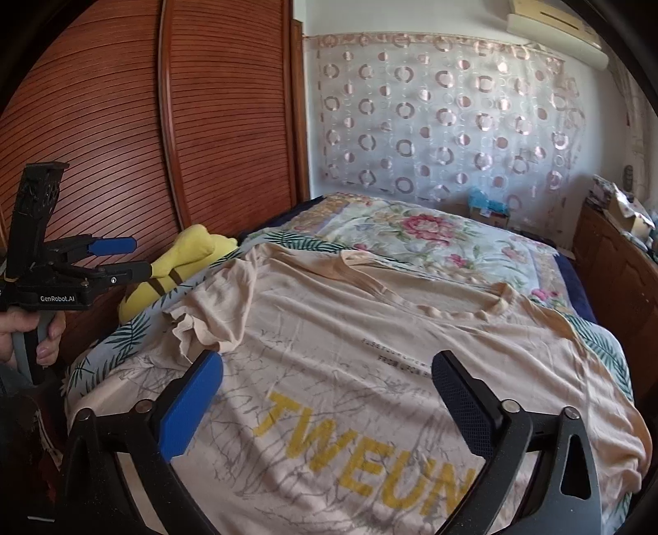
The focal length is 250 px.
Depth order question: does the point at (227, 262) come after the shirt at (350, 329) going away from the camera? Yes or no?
yes
